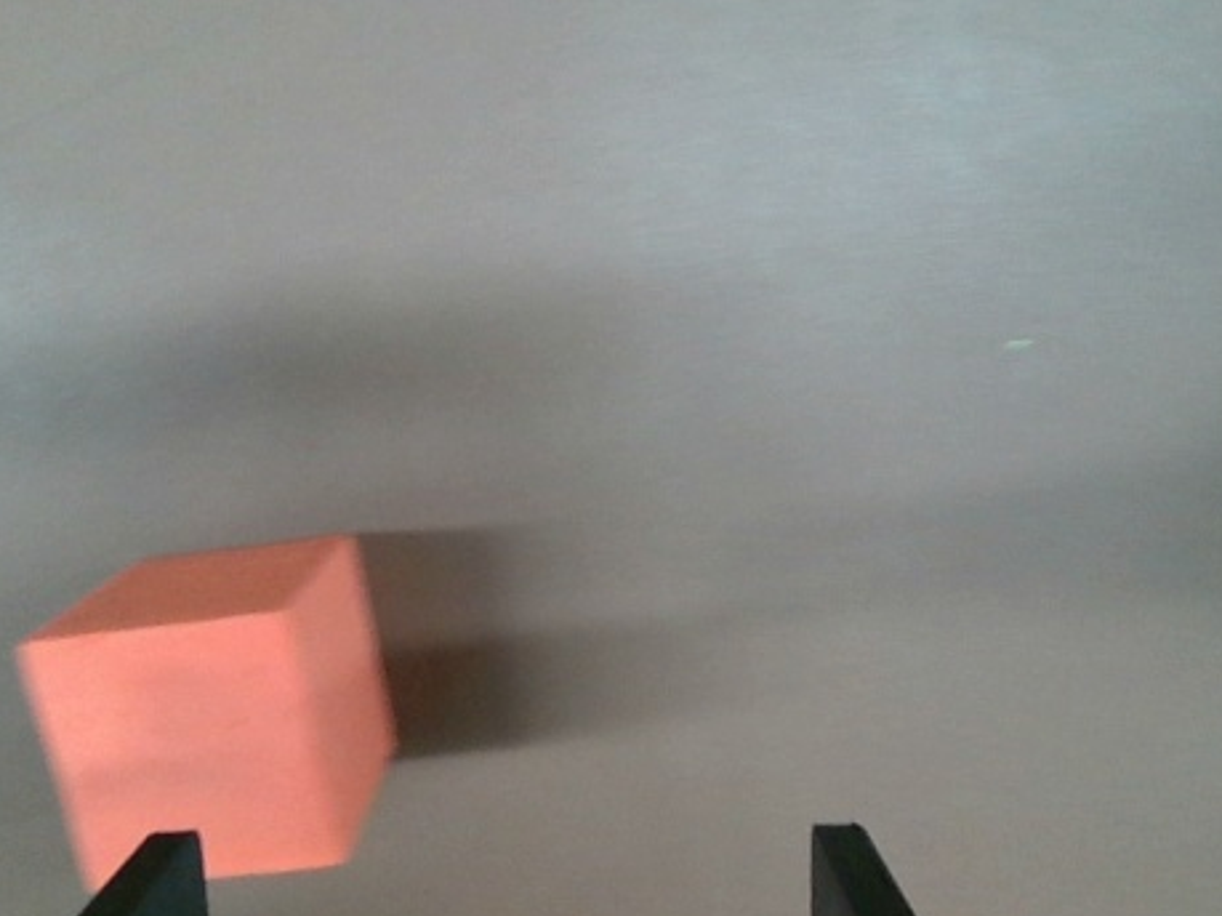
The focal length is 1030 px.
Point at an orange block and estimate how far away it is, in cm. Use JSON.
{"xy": [208, 693], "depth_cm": 22.0}
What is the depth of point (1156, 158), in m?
0.248
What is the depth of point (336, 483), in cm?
26.9
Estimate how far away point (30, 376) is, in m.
0.264
